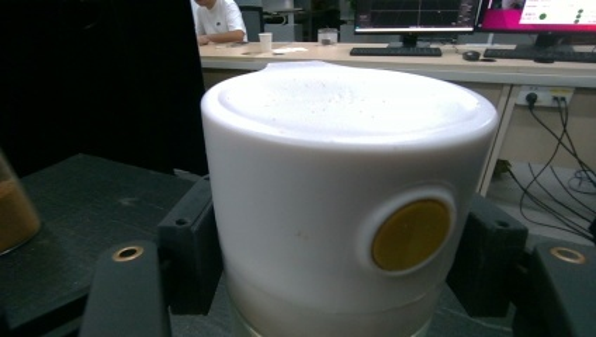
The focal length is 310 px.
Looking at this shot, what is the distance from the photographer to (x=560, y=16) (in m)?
1.79

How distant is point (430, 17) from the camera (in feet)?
6.76

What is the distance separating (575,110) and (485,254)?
5.633ft

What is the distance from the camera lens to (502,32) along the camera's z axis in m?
1.97

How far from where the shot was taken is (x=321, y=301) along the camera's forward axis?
6.5 cm

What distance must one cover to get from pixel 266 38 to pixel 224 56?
0.28m

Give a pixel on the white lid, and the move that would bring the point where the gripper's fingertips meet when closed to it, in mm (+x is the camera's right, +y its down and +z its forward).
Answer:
[350,184], offset (0, -4, -60)

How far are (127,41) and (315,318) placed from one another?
1.04m

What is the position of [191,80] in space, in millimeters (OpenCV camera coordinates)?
(-363, -302, 1048)

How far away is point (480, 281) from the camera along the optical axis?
0.07 meters

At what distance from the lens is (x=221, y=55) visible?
1684mm

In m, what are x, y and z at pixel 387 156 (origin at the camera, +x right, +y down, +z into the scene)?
(0.015, -0.002, 0.050)

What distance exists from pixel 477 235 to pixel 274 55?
1.70 metres

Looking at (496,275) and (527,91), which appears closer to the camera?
(496,275)

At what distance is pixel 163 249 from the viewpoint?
7.5 centimetres

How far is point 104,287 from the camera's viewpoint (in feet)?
0.19

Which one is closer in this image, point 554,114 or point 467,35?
point 554,114

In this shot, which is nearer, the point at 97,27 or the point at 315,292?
the point at 315,292
